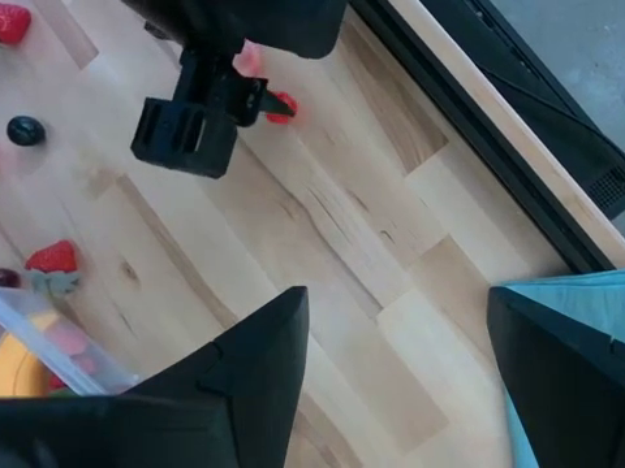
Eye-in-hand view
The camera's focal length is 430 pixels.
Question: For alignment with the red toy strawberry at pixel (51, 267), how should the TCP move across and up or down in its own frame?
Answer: Left: 26.3 cm, down: 8.8 cm.

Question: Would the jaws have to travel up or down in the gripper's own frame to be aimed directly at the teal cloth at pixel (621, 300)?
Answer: Down.

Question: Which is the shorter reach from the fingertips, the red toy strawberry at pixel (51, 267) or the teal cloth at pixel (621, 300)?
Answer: The teal cloth.

